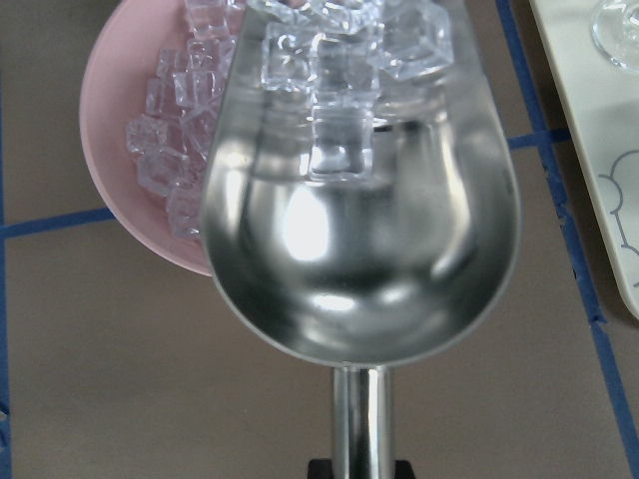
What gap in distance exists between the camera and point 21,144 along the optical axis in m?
0.345

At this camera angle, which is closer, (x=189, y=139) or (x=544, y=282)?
(x=189, y=139)

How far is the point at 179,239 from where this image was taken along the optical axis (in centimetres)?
26.1

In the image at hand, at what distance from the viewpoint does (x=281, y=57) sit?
0.156m

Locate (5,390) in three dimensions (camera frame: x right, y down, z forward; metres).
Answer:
(-0.213, 0.103, 0.310)

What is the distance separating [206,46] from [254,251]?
185mm

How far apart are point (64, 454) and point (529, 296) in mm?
322

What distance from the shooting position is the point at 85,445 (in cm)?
30.1

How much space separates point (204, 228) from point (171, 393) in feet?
0.657

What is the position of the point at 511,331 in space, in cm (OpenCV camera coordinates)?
(12.5, 6.1, 30.1)

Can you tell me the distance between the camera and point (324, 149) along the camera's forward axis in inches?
6.12

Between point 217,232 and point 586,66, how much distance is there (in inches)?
12.44

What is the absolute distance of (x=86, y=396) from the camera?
12.08 inches

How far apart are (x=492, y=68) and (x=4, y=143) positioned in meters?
0.368

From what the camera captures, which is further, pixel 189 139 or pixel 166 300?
pixel 166 300

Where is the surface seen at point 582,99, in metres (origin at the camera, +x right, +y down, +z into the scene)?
(0.186, -0.099, 0.327)

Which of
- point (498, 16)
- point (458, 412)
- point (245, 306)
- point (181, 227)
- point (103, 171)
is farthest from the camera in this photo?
point (498, 16)

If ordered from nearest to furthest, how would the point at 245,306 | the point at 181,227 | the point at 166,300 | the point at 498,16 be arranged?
the point at 245,306, the point at 181,227, the point at 166,300, the point at 498,16

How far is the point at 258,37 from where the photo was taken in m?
0.156

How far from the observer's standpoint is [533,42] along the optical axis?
34.1cm

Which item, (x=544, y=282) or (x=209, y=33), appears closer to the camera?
(x=209, y=33)

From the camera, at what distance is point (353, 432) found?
0.384 feet
